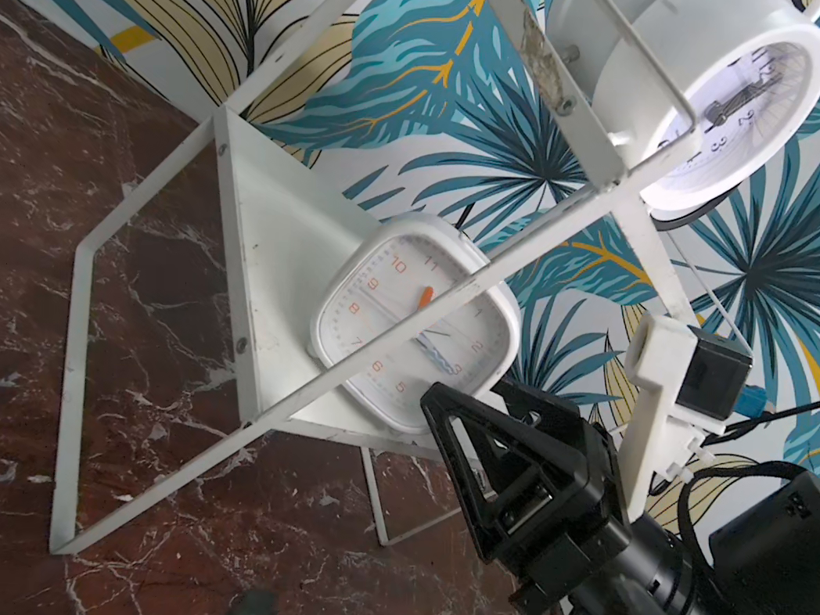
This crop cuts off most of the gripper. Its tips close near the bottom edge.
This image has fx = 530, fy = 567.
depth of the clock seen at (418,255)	25.3 cm
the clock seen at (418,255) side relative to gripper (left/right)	Left
